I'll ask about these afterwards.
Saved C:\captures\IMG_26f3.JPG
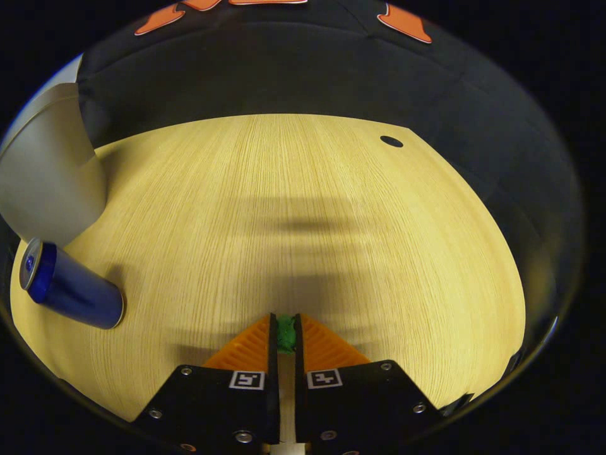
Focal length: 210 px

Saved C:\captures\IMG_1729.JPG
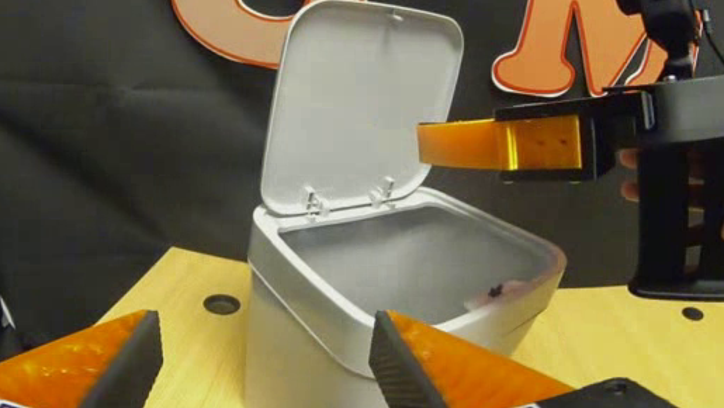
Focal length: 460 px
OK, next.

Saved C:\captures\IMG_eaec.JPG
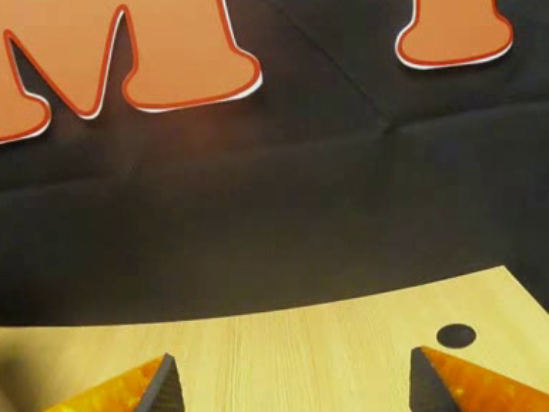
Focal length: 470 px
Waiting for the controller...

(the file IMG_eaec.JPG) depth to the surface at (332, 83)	490 millimetres.
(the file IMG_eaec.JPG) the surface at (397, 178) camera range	566 millimetres.
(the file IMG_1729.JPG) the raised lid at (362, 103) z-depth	427 millimetres.
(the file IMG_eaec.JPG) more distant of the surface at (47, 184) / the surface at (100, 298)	The surface at (100, 298).
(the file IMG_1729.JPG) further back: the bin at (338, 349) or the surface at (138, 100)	The surface at (138, 100).
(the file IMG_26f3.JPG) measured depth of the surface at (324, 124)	418 millimetres.
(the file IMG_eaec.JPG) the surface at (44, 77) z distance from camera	455 millimetres.
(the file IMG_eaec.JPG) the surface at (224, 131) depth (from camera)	515 millimetres.
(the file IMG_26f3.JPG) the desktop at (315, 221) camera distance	240 millimetres.
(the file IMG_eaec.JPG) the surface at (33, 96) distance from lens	467 millimetres.
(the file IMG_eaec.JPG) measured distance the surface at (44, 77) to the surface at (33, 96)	31 millimetres.
